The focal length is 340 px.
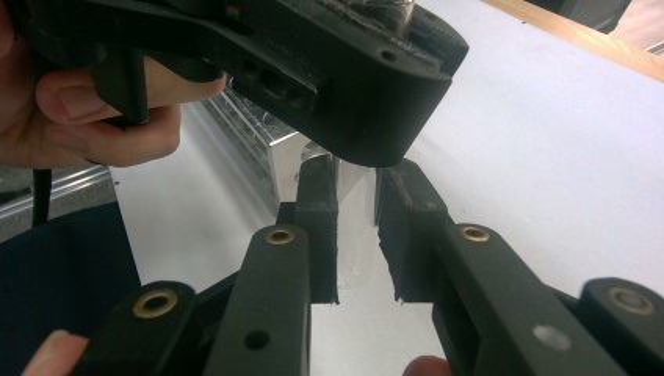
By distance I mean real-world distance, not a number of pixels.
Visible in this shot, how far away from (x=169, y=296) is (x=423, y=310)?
0.17 metres

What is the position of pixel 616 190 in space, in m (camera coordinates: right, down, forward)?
(0.216, 0.002, 0.257)

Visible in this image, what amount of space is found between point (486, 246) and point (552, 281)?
0.18m

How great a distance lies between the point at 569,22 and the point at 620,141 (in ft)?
0.90

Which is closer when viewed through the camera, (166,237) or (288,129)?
(288,129)

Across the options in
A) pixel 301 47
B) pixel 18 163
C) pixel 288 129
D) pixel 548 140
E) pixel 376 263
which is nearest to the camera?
pixel 301 47

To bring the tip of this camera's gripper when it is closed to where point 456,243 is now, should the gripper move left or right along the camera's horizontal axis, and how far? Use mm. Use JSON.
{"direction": "right", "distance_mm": 17}

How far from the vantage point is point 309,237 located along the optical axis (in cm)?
7.8

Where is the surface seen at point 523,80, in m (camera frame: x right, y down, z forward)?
(0.198, -0.110, 0.349)

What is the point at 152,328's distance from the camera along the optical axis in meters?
0.05

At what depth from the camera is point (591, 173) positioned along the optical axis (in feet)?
0.88

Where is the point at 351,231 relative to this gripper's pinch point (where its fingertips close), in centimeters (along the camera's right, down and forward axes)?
(-0.3, 0.6, -1.5)

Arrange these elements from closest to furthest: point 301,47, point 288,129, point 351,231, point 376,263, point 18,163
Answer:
point 301,47 < point 351,231 < point 18,163 < point 288,129 < point 376,263

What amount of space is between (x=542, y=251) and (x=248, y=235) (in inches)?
7.80

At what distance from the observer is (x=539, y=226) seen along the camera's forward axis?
23.7 cm

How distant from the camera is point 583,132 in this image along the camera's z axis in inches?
11.74

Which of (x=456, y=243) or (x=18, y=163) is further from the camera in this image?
(x=18, y=163)

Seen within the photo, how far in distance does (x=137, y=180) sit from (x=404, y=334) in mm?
226

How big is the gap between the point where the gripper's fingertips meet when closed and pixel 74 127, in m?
0.11

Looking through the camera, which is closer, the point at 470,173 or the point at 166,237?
the point at 166,237

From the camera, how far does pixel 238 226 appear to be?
23.9 centimetres

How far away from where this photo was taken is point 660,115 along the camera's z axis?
0.31 m

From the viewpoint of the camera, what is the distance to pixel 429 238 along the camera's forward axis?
7.9 cm

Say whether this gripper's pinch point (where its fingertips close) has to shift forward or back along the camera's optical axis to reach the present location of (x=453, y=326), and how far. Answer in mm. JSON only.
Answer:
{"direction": "back", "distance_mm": 41}

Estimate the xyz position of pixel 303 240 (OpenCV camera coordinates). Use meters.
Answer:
(-0.006, 0.011, 0.072)

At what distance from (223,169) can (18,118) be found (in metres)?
0.15

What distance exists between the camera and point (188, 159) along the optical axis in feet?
0.92
